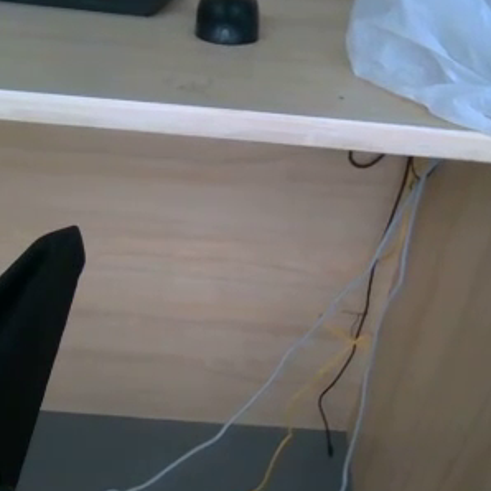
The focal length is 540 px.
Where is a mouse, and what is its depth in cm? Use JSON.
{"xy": [229, 10], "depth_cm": 41.1}
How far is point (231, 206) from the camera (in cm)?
87.1
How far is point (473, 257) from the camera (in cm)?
65.2
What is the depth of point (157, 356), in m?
1.107
